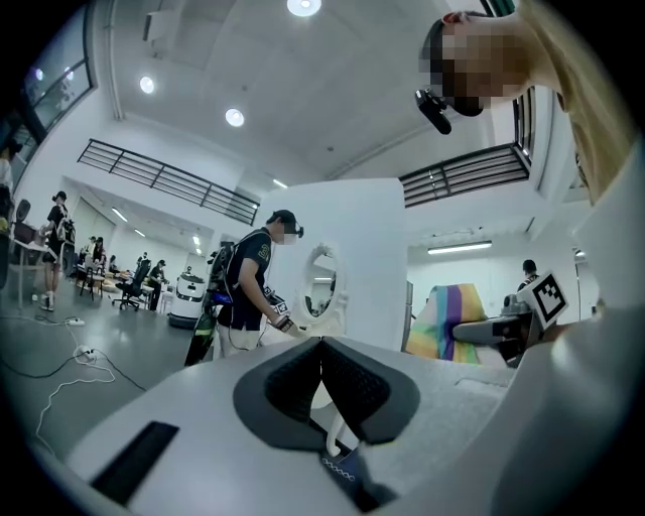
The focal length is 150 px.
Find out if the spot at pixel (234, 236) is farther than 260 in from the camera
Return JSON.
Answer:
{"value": false}
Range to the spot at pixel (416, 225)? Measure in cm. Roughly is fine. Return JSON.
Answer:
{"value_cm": 242}
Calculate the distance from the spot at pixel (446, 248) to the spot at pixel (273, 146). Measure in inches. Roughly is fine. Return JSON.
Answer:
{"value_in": 241}
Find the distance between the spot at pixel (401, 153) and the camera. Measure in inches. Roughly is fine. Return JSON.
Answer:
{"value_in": 167}
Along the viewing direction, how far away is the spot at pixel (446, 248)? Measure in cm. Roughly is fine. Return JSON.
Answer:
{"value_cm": 238}
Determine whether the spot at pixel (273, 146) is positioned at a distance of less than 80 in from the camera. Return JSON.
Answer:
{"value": false}
